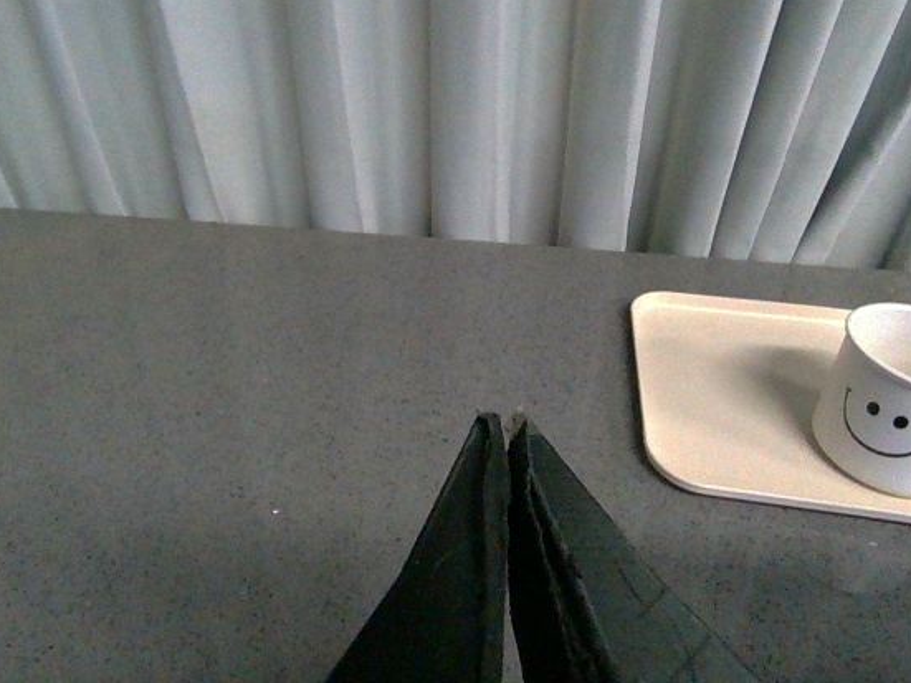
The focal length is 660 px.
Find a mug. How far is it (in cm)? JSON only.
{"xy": [891, 417], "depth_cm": 36.1}
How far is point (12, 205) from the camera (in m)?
0.742
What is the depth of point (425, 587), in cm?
6.5
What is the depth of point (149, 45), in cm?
60.2
